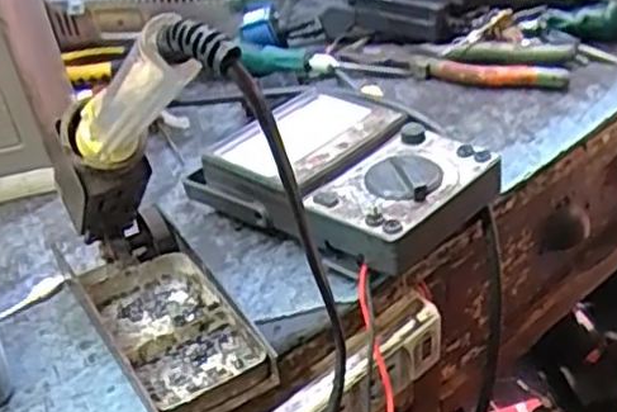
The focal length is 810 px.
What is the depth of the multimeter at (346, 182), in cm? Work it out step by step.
Endpoints: (191, 198), (501, 162)
Real size ≈ 20.2 cm
Size in pixels = sqrt((501 - 191)^2 + (198 - 162)^2) = 312 px
Depth = focal length * real size / size in pixels = 810 * 20.2 / 312 = 52.4 cm
